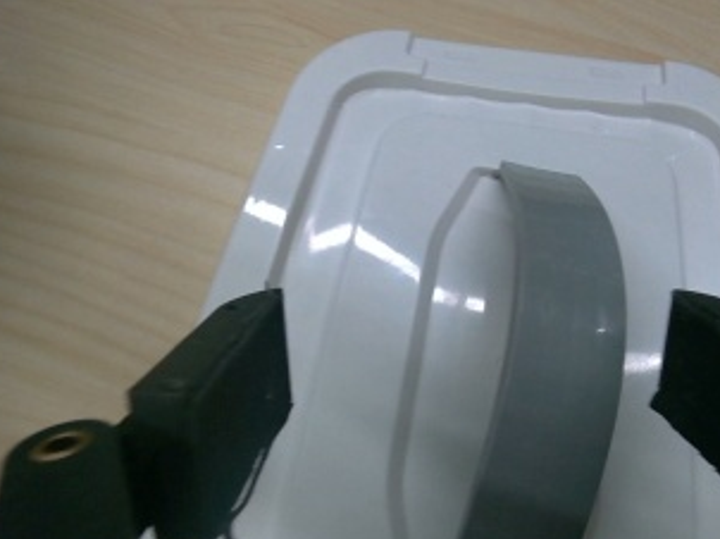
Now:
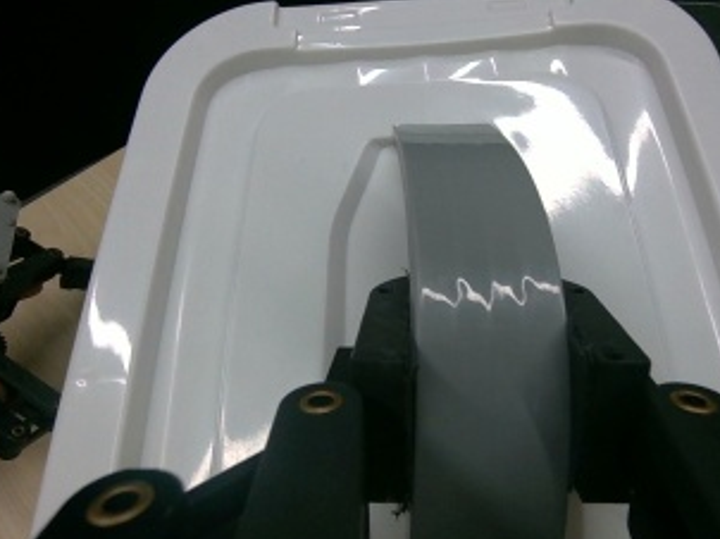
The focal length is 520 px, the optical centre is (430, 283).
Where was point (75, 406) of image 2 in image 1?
moved
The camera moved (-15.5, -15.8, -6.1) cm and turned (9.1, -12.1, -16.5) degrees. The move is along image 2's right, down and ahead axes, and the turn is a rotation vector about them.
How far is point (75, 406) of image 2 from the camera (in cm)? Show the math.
In image 1: it moved, so can't triangulate
Depth by eye ≈ 10.7 cm
